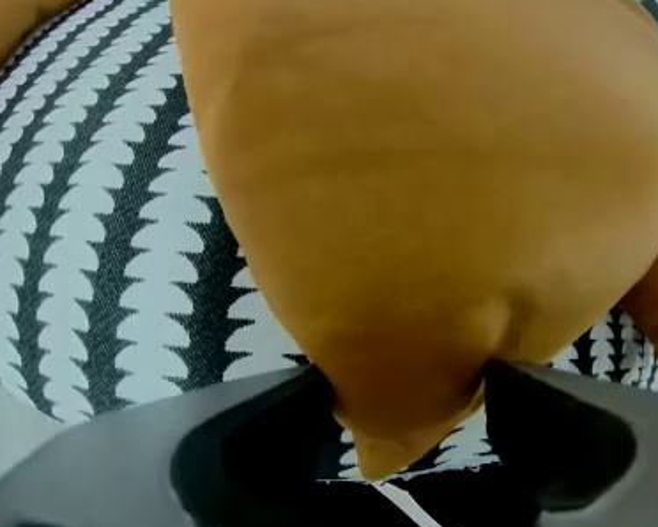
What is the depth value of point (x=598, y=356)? 171 millimetres.
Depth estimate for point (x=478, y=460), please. 155 millimetres.
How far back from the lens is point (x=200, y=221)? 154 millimetres.
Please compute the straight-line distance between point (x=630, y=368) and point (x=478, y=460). 221 millimetres.
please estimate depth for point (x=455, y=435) 154 millimetres.
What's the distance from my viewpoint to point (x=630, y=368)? 168 millimetres.
